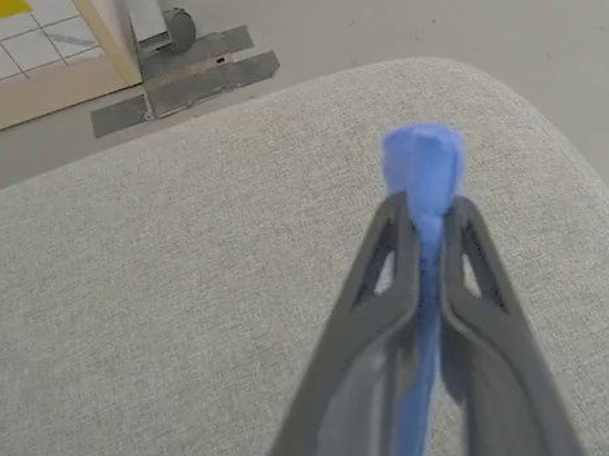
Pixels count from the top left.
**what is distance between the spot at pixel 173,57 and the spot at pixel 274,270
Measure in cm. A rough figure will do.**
approx. 68 cm

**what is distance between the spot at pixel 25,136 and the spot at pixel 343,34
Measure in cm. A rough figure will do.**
approx. 44 cm

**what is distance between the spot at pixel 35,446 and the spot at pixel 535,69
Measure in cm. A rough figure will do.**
approx. 70 cm

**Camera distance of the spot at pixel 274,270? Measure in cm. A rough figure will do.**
approx. 29 cm

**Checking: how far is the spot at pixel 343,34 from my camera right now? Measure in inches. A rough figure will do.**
approx. 34 in

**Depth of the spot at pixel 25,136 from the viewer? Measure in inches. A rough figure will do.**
approx. 35 in

